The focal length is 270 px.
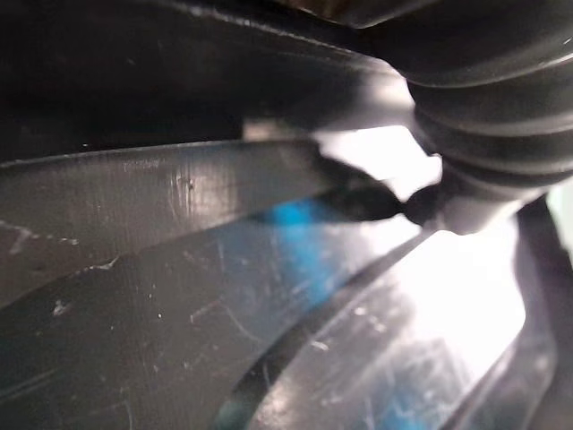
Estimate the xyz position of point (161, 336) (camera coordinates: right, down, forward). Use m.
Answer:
(-0.031, 0.026, 0.063)

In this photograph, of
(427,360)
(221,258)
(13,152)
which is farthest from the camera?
(427,360)

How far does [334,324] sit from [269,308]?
2.6cm

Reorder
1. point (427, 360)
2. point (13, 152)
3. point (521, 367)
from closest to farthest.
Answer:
point (13, 152) < point (427, 360) < point (521, 367)

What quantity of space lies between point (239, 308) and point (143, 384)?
0.026 meters

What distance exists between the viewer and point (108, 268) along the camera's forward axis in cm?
5.8

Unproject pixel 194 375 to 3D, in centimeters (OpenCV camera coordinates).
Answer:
(-2.5, 3.8, 6.7)

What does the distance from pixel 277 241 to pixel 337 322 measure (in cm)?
3.6

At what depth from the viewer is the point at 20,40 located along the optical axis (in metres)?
0.042

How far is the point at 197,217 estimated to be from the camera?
0.068m

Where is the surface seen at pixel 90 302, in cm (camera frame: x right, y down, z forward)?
(-4.3, 1.6, 5.6)

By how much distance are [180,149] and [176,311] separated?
3.9cm

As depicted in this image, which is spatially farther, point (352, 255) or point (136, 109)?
point (352, 255)

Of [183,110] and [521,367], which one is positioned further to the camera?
[521,367]

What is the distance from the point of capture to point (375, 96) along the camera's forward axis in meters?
0.088

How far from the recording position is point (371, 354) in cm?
9.9

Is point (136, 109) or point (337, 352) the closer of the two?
point (136, 109)

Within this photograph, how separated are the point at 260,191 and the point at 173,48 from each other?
3.8cm

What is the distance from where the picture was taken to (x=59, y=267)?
53 mm

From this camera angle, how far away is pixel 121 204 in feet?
0.194

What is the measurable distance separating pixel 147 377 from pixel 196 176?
0.048 meters

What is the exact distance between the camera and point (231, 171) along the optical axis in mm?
74

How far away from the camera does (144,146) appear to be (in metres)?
0.062
